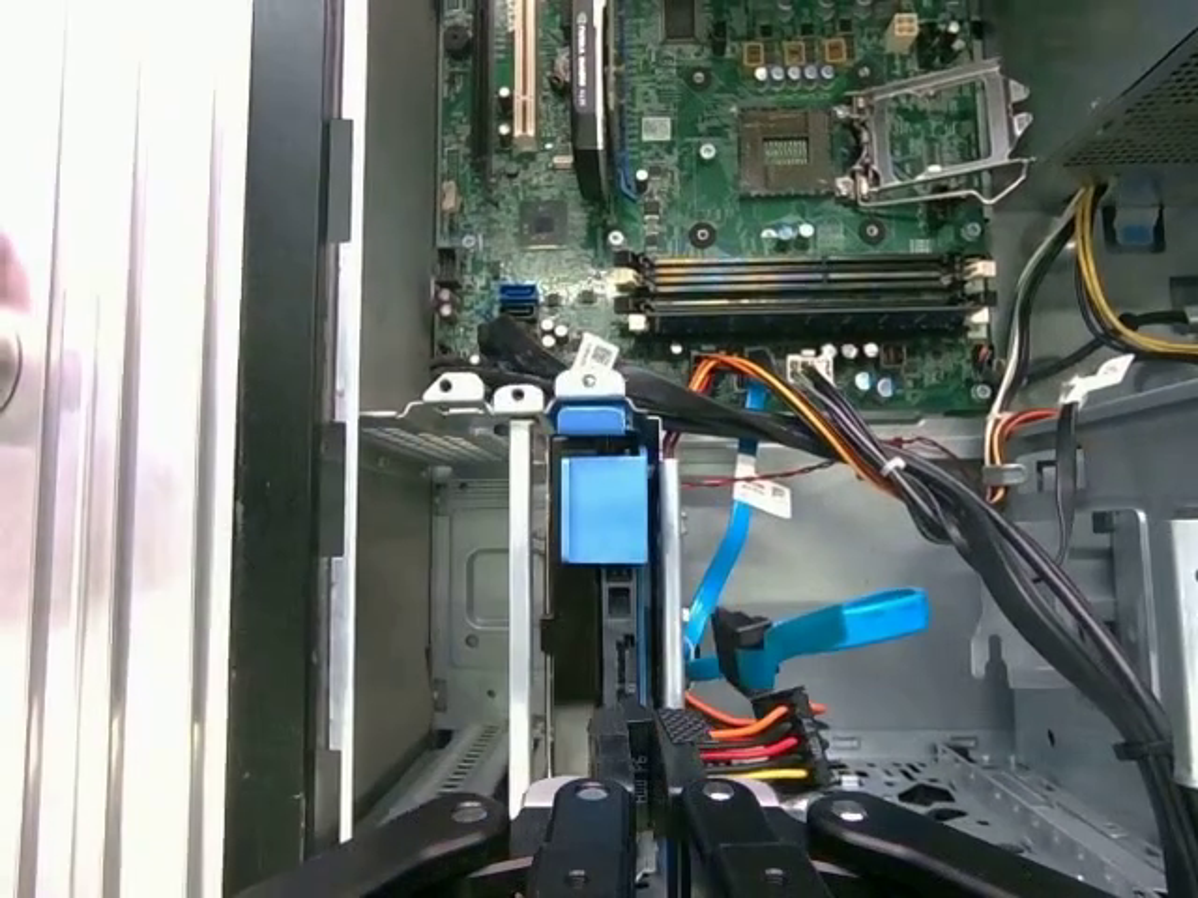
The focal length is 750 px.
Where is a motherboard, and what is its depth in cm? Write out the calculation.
Pixel: (656, 173)
Edges: (438, 206), (985, 206)
Size in pixels = 985 − 438 = 547 px
True size ≈ 24.2 cm
Distance from the camera = focal length × true size ÷ size in pixels = 750 × 24.2 ÷ 547 = 33.2 cm
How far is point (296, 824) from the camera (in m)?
0.163
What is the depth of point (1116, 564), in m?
0.312
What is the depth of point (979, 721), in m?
0.323
